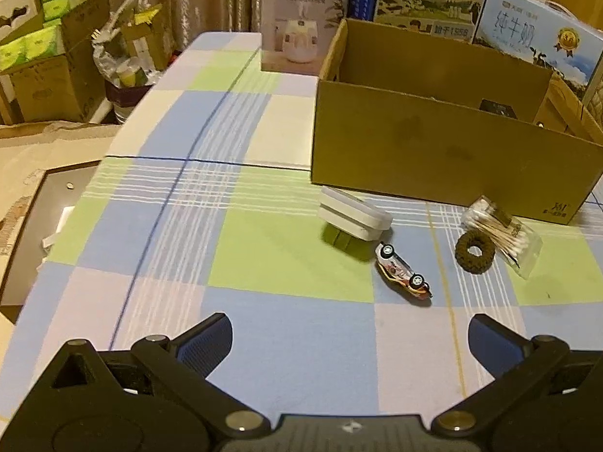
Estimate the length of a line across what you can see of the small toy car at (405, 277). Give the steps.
Actual span ~ 6.2 cm
Edge pixels: (376, 248), (426, 298)
Span in the image = sqrt((426 - 376)**2 + (298 - 248)**2) = 71 px
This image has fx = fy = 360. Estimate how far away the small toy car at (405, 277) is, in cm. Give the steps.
Distance = focal length * actual span / span in the image = 360 * 6.2 / 71 = 31.4 cm
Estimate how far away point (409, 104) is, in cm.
31.4
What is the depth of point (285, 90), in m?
0.53
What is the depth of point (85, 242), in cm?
30.0
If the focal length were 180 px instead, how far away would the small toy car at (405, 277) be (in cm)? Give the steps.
Distance = focal length * actual span / span in the image = 180 * 6.2 / 71 = 15.7 cm
